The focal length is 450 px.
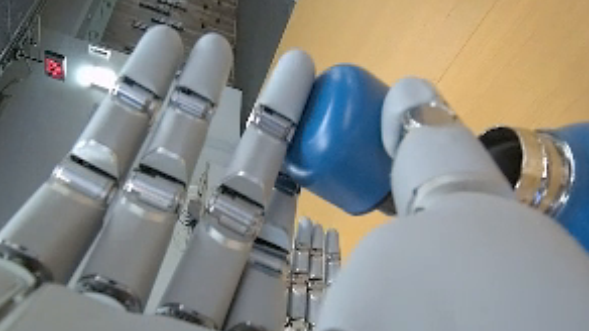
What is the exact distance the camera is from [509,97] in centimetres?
55.2

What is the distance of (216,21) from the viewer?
6.716 m

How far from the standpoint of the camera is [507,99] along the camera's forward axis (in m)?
0.554

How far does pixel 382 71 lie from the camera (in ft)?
2.862

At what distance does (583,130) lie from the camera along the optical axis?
0.195 metres

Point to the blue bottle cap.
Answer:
[337, 136]

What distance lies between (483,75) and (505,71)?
38mm

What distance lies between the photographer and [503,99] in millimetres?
559

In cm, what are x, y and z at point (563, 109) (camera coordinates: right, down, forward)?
(26.3, -4.8, 47.6)

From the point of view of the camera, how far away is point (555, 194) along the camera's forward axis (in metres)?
0.182

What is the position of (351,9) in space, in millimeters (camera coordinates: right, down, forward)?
(128, -332, 1095)

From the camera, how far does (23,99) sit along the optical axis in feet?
17.169
